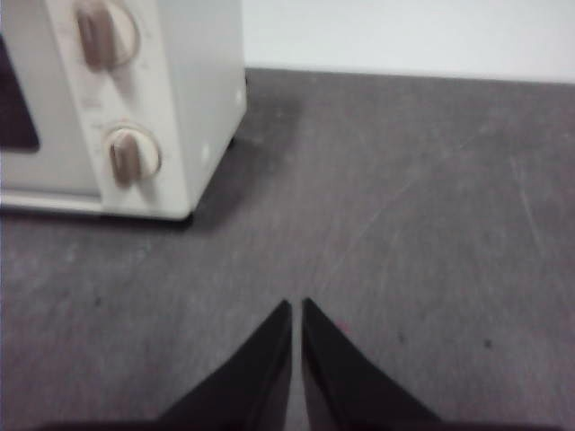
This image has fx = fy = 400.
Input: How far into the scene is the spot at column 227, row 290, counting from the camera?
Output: around 27.6 cm
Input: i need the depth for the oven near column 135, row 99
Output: around 24.2 cm
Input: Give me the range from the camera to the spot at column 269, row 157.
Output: around 43.0 cm
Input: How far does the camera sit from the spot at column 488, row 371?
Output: around 23.2 cm
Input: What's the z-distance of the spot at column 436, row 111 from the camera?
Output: around 54.8 cm
